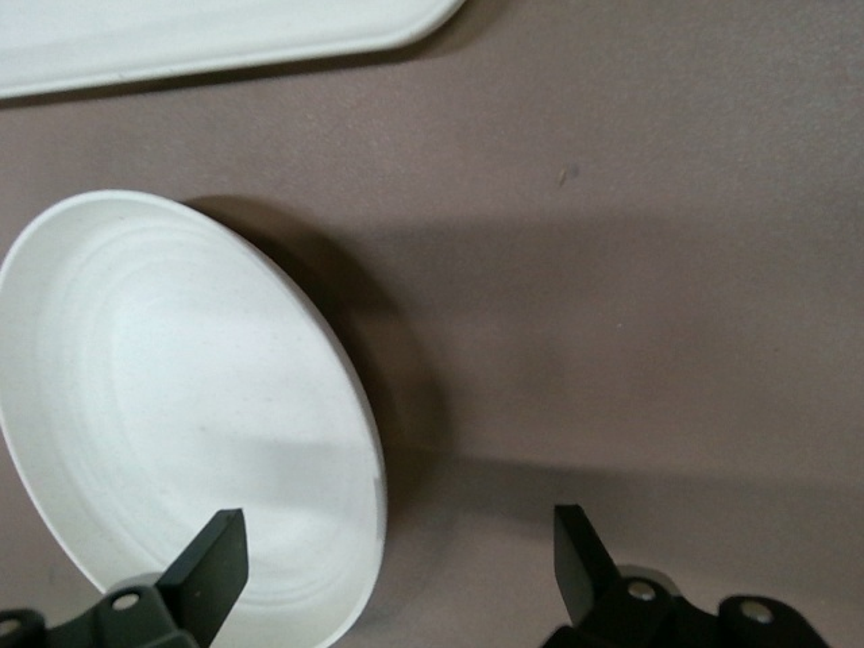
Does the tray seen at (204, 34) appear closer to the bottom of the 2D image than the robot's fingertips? No.
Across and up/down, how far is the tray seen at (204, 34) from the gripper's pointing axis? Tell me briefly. Shift 0.064 m to the left and 0.153 m up.
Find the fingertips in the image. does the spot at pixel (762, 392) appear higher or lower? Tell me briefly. In the image, the spot at pixel (762, 392) appears higher than the fingertips.
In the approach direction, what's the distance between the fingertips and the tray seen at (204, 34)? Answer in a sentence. Along the gripper's pointing direction, the tray seen at (204, 34) lies ahead of the fingertips by 0.022 m.
